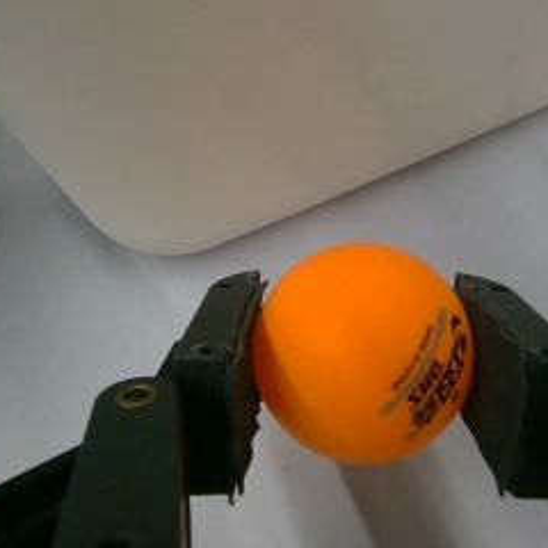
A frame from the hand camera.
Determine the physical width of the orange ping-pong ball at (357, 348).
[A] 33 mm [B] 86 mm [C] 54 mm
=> [A]
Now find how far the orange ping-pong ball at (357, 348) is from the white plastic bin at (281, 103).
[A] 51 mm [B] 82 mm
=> [B]
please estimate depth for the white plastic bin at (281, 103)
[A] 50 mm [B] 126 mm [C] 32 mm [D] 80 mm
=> [B]
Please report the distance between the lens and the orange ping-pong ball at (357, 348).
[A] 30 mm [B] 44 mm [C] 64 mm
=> [C]
